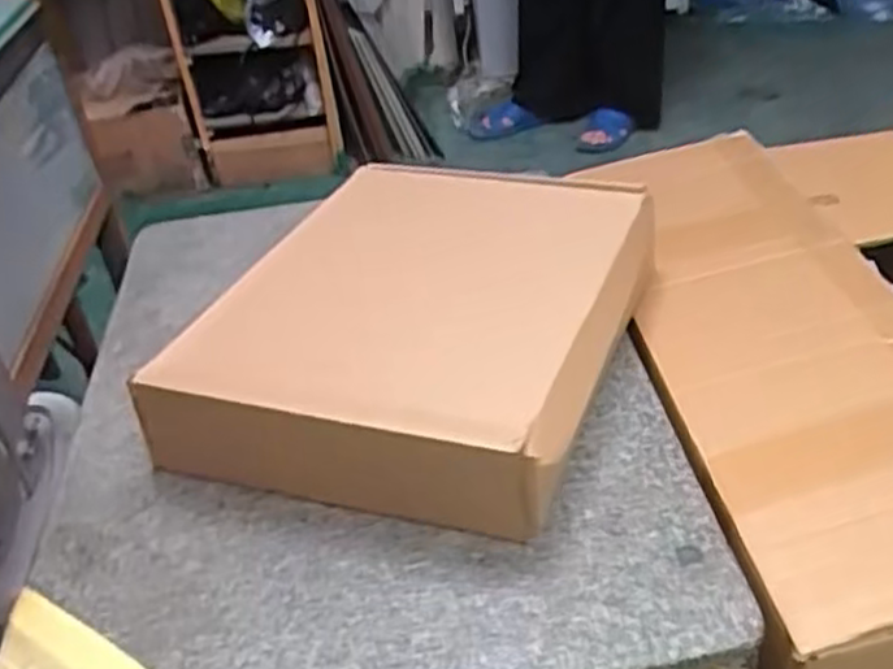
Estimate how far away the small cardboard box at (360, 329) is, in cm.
70.4
